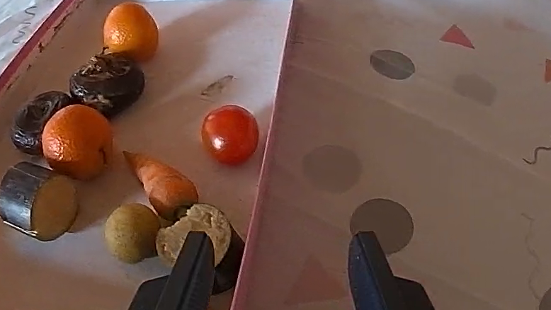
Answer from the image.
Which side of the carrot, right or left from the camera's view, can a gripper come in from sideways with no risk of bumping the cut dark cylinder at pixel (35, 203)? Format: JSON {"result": "right"}
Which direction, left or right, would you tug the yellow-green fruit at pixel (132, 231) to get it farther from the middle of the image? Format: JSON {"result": "left"}
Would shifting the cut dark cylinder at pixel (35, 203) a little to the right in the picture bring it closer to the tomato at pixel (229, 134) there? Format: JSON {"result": "yes"}
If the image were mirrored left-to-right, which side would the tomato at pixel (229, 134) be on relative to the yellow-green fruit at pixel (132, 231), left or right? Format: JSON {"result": "left"}
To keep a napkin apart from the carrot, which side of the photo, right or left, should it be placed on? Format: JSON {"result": "right"}
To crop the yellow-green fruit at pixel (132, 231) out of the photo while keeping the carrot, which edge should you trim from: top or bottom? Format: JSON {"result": "bottom"}
